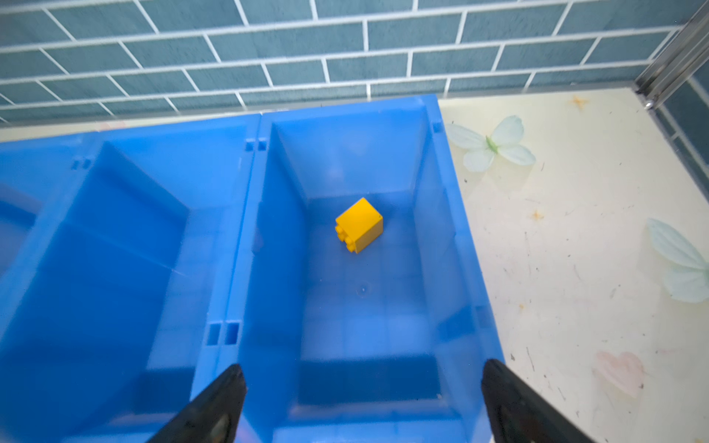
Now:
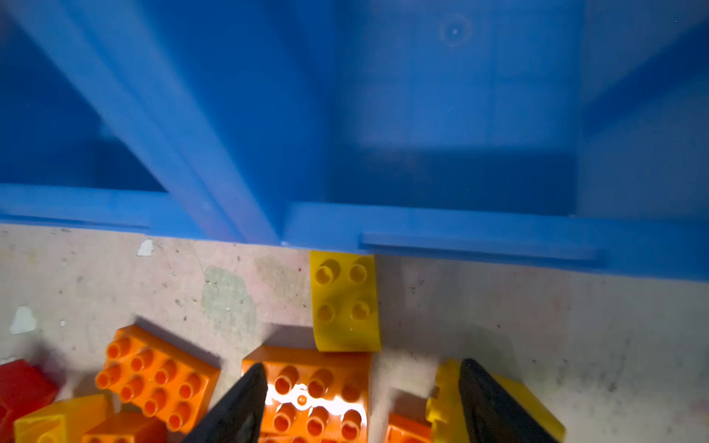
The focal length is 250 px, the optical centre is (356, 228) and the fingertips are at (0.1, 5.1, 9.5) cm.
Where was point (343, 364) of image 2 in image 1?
out of view
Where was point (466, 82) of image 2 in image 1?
[371, 316]
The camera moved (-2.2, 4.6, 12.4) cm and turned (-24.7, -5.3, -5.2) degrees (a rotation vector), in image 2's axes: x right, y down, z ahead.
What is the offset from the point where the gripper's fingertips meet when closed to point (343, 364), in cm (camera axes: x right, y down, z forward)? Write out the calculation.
Same point in image 1: out of view, so can't triangulate
Depth by eye ≈ 12.4 cm
Right of the camera ≈ -0.6 cm
Down from the camera ≈ 6.3 cm
Offset = (right, down, depth) − fingertips = (-0.6, 6.3, 12.4) − (0.1, 5.1, 9.5) = (-0.7, 1.2, 2.9) cm
Would the fingertips close on that exact spot? no
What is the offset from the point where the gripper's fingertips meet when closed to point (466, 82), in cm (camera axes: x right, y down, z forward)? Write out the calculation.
Same point in image 1: (371, 316)
Lens distortion: small, but non-square pixels can throw off triangulation
Depth by eye ≈ 13.2 cm
Right of the camera ≈ 5.8 cm
Down from the camera ≈ -7.2 cm
Offset = (right, down, depth) − fingertips = (5.8, -7.2, 13.2) − (0.1, 5.1, 9.5) = (5.7, -12.3, 3.7) cm
Would the fingertips close on that exact spot? no
